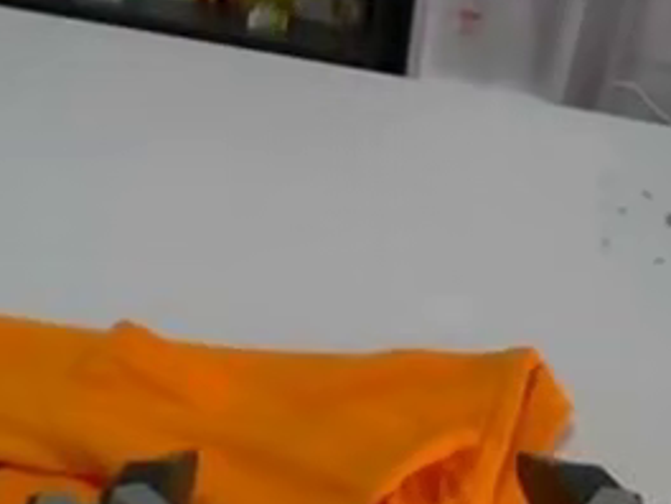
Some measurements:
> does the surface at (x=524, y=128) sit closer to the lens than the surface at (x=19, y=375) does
no
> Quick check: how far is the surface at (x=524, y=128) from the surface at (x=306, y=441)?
About 37.2 cm apart.
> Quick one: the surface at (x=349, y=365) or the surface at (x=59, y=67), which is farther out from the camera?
The surface at (x=59, y=67) sits farther back.
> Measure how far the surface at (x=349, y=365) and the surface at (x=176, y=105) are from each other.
Estimated: 30.5 cm.
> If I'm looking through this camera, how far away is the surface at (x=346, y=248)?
The camera is 44.9 cm from the surface at (x=346, y=248).
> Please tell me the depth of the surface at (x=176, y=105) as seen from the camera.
Somewhere near 58.6 cm.
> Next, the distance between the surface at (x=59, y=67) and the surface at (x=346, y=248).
It's about 31.2 cm.
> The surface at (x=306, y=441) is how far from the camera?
The depth is 29.9 cm.
